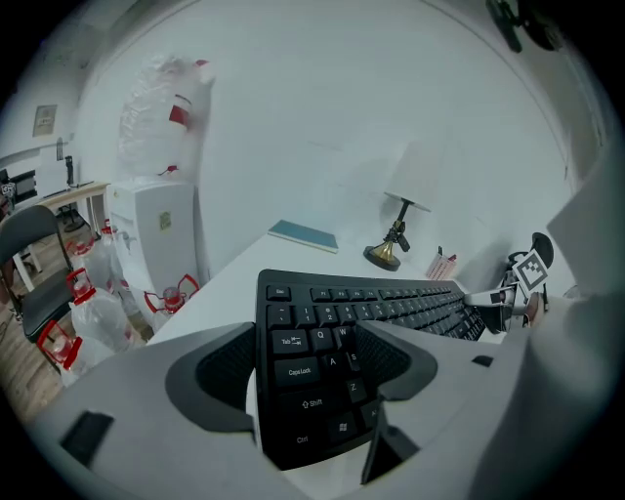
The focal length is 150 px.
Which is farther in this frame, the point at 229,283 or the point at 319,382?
the point at 229,283

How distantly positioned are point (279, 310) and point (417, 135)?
66.6 centimetres

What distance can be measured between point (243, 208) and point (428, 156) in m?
0.645

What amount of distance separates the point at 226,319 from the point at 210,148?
662 millimetres

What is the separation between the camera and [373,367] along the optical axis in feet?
0.216

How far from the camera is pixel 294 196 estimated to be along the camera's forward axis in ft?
1.694

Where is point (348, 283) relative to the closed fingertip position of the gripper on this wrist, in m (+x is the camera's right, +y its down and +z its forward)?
(0.023, -0.024, 0.013)

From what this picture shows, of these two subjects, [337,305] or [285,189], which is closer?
[337,305]

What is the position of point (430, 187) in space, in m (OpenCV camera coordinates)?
(0.315, -0.166, 0.315)

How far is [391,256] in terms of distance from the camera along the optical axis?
453 millimetres

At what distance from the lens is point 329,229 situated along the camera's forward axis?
0.551m

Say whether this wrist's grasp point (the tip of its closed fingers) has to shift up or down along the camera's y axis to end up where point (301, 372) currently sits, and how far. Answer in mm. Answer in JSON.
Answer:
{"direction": "down", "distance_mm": 19}

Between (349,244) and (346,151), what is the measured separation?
327 mm

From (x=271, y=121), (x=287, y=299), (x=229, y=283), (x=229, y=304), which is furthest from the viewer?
(x=271, y=121)

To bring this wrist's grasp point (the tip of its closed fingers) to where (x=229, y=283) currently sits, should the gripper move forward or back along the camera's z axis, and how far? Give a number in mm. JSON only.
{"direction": "forward", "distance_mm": 103}

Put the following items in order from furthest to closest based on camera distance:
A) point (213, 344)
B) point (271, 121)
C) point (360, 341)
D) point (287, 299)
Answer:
point (271, 121) → point (287, 299) → point (360, 341) → point (213, 344)

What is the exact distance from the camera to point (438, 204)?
1.525ft

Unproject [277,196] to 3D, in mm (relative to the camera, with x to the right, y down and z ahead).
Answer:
(-127, -197, 522)

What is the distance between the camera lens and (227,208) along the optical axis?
55.5cm

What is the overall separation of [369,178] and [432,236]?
1.190 ft

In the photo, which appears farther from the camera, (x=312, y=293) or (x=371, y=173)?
(x=371, y=173)

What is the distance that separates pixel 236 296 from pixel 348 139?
21.57 inches

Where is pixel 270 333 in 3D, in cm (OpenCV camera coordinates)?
(-2.7, 5.5, 8.6)

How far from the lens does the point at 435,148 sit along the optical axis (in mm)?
284

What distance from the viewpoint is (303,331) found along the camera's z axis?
92 mm

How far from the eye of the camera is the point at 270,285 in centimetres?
10.7

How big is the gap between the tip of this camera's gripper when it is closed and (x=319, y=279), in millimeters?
30
